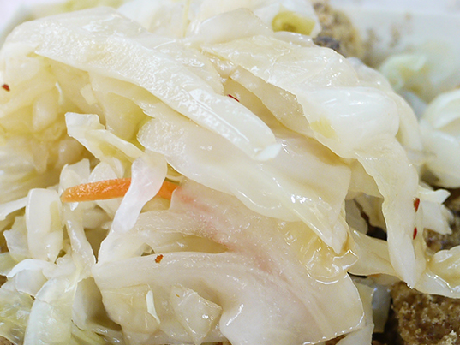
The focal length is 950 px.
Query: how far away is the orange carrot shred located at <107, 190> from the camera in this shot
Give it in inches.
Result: approx. 5.0 in
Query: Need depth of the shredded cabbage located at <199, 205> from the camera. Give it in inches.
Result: approx. 4.9 in
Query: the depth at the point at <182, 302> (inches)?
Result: approx. 4.9 in
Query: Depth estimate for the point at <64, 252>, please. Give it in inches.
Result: approx. 5.2 in
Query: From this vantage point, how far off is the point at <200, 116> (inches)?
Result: approx. 4.7 in
